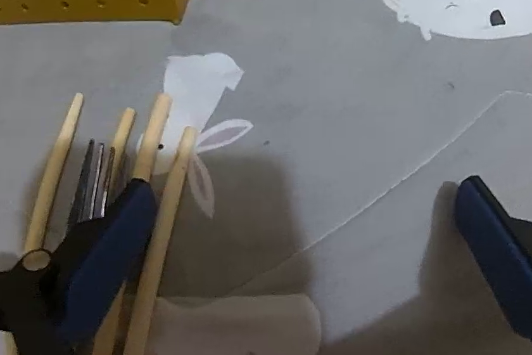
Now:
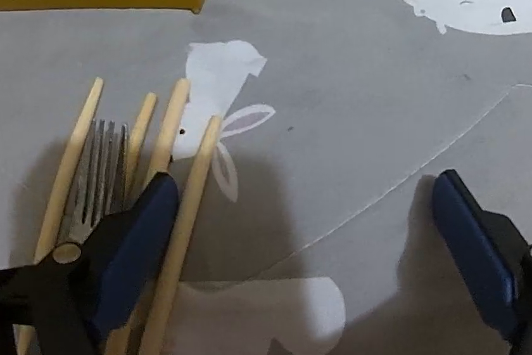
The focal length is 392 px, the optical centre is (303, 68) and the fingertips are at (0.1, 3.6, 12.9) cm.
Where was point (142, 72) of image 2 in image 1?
[121, 87]
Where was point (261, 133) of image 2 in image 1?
[237, 148]
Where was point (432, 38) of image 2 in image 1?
[416, 45]
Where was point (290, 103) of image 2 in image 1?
[267, 116]
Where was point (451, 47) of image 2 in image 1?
[436, 53]
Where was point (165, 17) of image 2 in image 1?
[145, 29]
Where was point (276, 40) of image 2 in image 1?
[255, 51]
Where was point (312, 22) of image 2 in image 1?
[292, 31]
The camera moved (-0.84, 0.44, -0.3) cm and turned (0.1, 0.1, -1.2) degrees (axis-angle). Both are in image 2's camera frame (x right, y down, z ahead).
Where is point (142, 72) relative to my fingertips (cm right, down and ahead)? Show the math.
In image 1: (121, 87)
Lens distortion: too large to triangulate
Estimated depth ≈ 14.9 cm
Right of the camera ≈ -6.5 cm
Down from the camera ≈ 0.2 cm
From the fingertips = (right, down, depth) - fingertips = (-6.5, 0.2, 14.9) - (0.1, 3.6, 12.9) = (-6.6, -3.4, 2.0) cm
Between the fingers? no
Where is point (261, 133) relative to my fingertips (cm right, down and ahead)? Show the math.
In image 1: (237, 148)
Lens distortion: small
Corrected for the turn = (237, 148) rotated by (-0.1, -0.1, 1.2) degrees = (235, 147)
Shift in x = 235 - 261 = -26 px
Pixels from centre = 235 - 303 = -68 px
Depth = (focal length · move right - pixels from centre · move ahead) / shift = (392 · (-0.84) - (-68) · (-0.3)) / (-26) = (-329.28 - 20.4) / (-26) = -349.68 / (-26) = 13.4 cm
Right of the camera = (x - centre x) · depth / focal length = (261 - 303) · 13.4 / 392 = -1.4 cm
Down from the camera = (y - centre y) · depth / focal length = (133 - 68) · 13.4 / 392 = 2.2 cm
From the fingertips = (right, down, depth) - fingertips = (-1.4, 2.2, 13.4) - (0.1, 3.6, 12.9) = (-1.5, -1.4, 0.5) cm
Between the fingers? maybe
